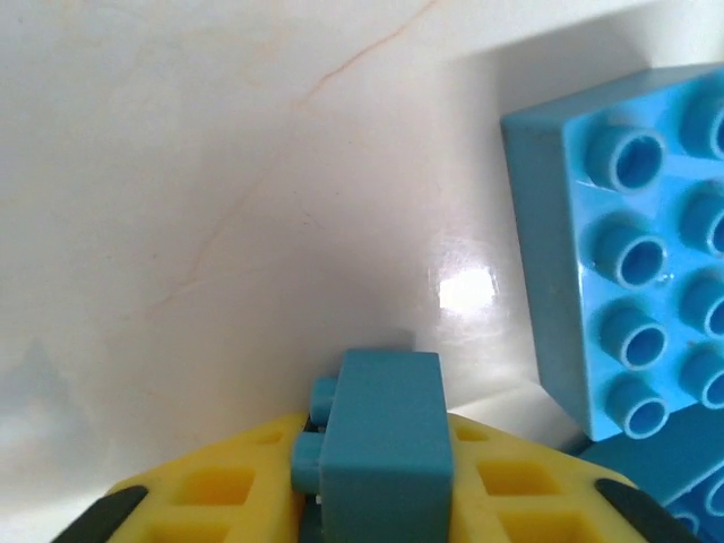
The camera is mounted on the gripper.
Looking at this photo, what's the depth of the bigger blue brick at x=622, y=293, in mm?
around 74 millimeters

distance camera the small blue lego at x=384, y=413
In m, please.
around 0.072 meters

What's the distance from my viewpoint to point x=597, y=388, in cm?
around 8.1 centimeters

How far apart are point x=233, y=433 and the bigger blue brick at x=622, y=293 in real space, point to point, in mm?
around 79 millimeters

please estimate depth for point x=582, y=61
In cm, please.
around 7.9 centimeters

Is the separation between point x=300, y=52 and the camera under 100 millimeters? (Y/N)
Y

